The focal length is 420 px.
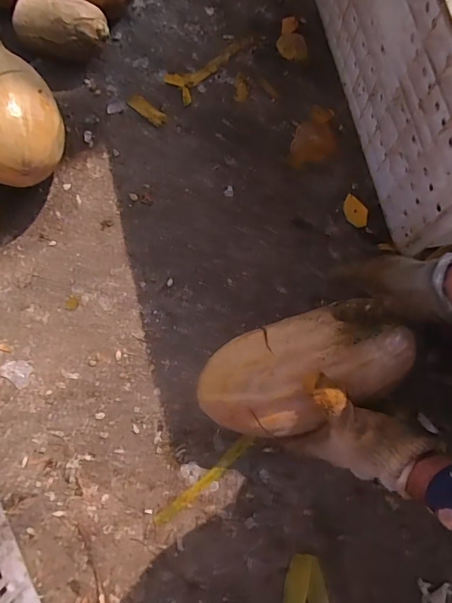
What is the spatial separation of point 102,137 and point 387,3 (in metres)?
0.41

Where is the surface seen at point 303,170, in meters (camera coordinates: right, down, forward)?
(0.116, -0.198, 0.610)

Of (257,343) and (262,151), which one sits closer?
(257,343)

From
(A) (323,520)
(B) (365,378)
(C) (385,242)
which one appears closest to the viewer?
(B) (365,378)

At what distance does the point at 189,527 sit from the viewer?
1.720ft

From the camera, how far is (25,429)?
1.805 ft

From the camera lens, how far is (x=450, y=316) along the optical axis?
374mm

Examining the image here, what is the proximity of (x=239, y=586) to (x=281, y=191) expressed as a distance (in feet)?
1.66

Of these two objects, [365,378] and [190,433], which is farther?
[190,433]

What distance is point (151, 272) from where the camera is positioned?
57.5 cm

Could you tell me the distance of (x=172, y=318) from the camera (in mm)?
568

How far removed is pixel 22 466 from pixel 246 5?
75.8 cm

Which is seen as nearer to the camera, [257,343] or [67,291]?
[257,343]

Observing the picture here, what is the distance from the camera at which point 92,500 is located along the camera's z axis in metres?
0.53

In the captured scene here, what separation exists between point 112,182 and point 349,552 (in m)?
0.57

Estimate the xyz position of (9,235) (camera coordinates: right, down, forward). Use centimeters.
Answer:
(-30.6, -9.5, 59.3)

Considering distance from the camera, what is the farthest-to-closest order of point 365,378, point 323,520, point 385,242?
point 385,242, point 323,520, point 365,378

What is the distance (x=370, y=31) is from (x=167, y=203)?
346 millimetres

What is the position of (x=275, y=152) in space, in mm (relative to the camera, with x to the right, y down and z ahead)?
(76, -227, 614)

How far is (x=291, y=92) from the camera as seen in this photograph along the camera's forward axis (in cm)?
62.1

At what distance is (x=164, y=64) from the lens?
631 mm

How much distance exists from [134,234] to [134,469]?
12.09 inches

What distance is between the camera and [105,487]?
0.54 metres
